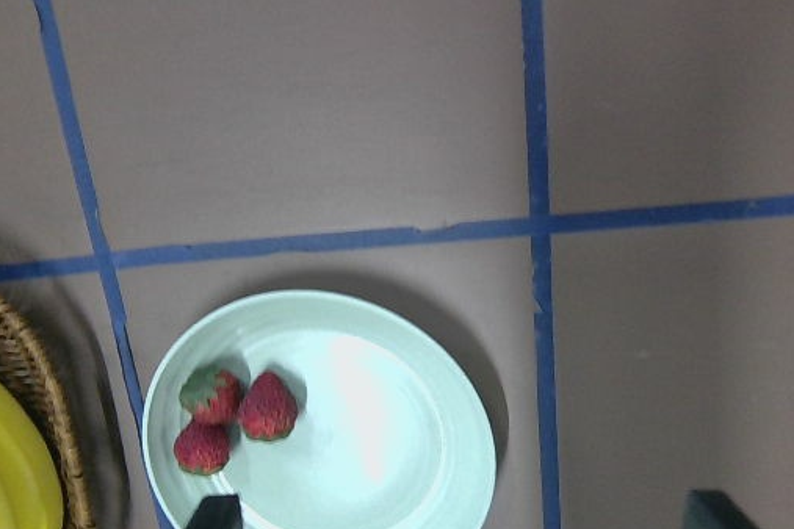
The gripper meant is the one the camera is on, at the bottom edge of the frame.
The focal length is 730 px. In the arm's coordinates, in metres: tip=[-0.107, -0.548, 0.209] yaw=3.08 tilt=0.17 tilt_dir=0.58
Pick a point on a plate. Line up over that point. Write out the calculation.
Plate: pixel (367, 504)
Going straight down, the gripper lands at: (501, 272)
Error right in the image: about -0.076 m
Error up in the image: about -0.140 m
Image right, in the arm's axes = (cos(yaw), sin(yaw)) = (cos(3.08), sin(3.08)) = (-0.998, 0.062)
Image up, in the arm's axes = (-sin(yaw), cos(yaw)) = (-0.062, -0.998)
Move = error right * image right + error up * image up = -0.076 * (-0.998, 0.062) + (-0.140) * (-0.062, -0.998) = (0.085, 0.135) m
New position = tip + move = (-0.107, -0.548) + (0.085, 0.135) = (-0.022, -0.413) m
Distance to move = sqrt(0.085^2 + 0.135^2) = 0.160 m
Lined up before the move (within 0.02 m)? 0.160 >= 0.02, so no
